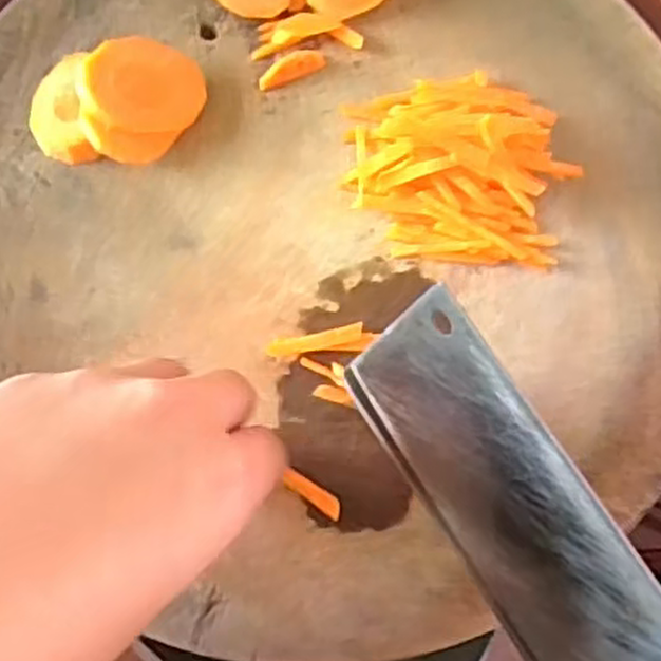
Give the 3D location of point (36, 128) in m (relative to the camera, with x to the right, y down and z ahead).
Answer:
(-0.128, -0.088, 0.354)

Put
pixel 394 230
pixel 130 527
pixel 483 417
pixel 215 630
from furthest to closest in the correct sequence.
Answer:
pixel 394 230 > pixel 215 630 > pixel 483 417 > pixel 130 527

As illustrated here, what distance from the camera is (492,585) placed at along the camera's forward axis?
0.29 m

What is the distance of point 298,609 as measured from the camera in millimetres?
308

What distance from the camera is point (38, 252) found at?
13.52 inches

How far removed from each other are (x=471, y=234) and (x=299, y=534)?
137 mm

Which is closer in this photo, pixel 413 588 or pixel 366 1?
pixel 413 588

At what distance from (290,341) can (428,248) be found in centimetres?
6.8

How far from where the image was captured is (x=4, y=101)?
0.36 m

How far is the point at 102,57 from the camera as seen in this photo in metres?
0.34

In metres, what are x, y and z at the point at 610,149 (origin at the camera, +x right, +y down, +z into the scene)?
(0.119, -0.077, 0.353)

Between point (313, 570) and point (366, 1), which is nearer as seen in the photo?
point (313, 570)

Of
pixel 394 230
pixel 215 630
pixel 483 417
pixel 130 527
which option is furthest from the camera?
pixel 394 230

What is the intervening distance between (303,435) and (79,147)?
6.06 inches

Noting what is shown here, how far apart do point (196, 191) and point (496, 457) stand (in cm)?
17.5

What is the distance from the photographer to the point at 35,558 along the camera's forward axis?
0.589ft

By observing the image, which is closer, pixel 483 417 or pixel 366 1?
pixel 483 417

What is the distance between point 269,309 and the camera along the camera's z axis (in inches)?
13.29

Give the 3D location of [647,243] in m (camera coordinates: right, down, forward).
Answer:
(0.131, -0.036, 0.344)

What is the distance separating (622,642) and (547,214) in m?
0.17

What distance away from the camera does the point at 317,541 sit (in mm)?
313

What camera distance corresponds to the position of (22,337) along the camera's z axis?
33.2cm

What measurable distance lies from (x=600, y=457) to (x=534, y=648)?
0.08 m
